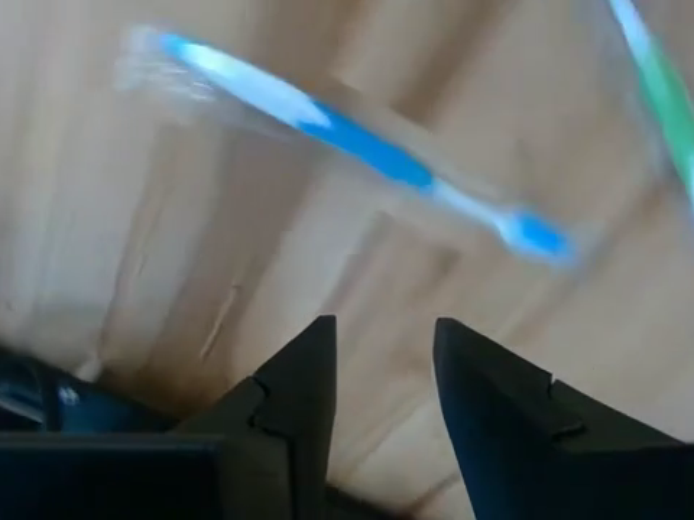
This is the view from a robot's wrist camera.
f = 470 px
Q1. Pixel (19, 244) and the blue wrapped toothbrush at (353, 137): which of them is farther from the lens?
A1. pixel (19, 244)

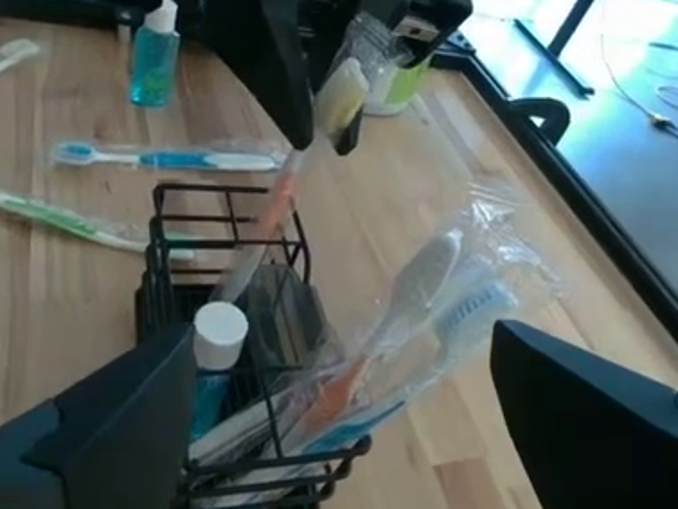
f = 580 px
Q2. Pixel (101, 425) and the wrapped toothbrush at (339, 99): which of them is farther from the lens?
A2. wrapped toothbrush at (339, 99)

